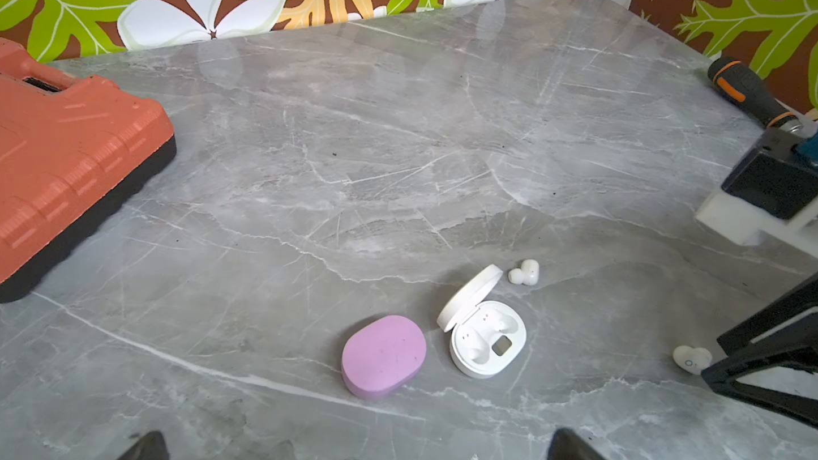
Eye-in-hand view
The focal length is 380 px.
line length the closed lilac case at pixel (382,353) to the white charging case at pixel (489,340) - 3.1 inches
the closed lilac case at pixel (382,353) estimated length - 2.4 inches
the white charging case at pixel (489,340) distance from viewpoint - 10.5 inches
